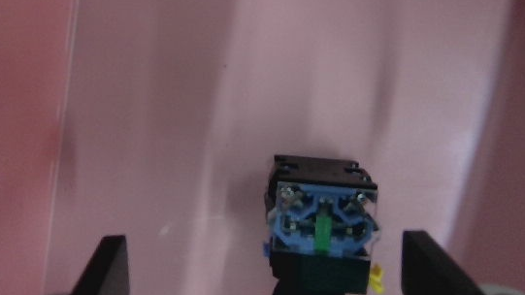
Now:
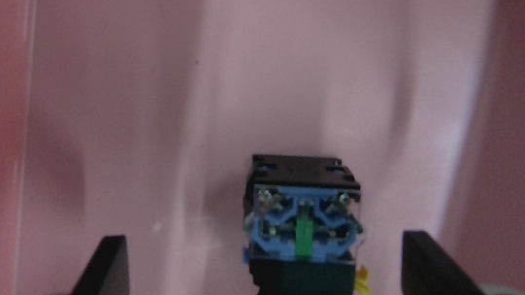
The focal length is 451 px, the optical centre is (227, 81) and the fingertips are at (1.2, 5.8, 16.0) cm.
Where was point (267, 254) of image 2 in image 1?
[288, 247]
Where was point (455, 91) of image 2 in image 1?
[468, 101]
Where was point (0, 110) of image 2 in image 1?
[41, 110]
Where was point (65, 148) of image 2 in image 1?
[97, 149]
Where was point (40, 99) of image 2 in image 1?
[76, 100]
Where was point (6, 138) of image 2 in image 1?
[44, 138]
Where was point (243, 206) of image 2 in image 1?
[264, 202]
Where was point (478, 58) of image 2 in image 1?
[492, 69]
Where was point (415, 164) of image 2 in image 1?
[428, 169]
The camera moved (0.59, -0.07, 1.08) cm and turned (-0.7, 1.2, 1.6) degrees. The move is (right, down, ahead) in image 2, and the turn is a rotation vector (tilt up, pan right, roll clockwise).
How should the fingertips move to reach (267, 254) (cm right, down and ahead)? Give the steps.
In image 1: (288, 247)
Lens distortion: small
With the camera's turn undone = (288, 247) rotated by (0.7, -1.2, -1.6) degrees = (283, 239)
Shift in x = 283 - 267 = 16 px
Pixels from centre = 283 - 227 = 56 px
Depth = (focal length × move right - pixels from centre × move ahead) / shift = (451 × 0.59 - 56 × 1.08) / 16 = (266.09 - 60.48) / 16 = 205.61 / 16 = 12.9 cm
Right of the camera = (x - centre x) × depth / focal length = (267 - 227) × 12.9 / 451 = 1.1 cm
Down from the camera = (y - centre y) × depth / focal length = (254 - 81) × 12.9 / 451 = 4.9 cm
Offset = (right, down, depth) - fingertips = (1.1, 4.9, 12.9) - (1.2, 5.8, 16.0) = (-0.1, -0.9, -3.1) cm
Would the fingertips close on that exact spot? maybe
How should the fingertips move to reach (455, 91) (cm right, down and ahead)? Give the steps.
In image 1: (468, 101)
Lens distortion: small
With the camera's turn undone = (468, 101) rotated by (0.7, -1.2, -1.6) degrees = (456, 89)
Shift in y = 89 - 91 = -2 px, too small to triangulate
Estimated depth ≈ 15.8 cm
Right of the camera = (x - centre x) × depth / focal length = (455 - 227) × 15.8 / 451 = 8.0 cm
Down from the camera = (y - centre y) × depth / focal length = (91 - 81) × 15.8 / 451 = 0.4 cm
Offset = (right, down, depth) - fingertips = (8.0, 0.4, 15.8) - (1.2, 5.8, 16.0) = (6.8, -5.4, -0.2) cm
Would the fingertips close on that exact spot? no
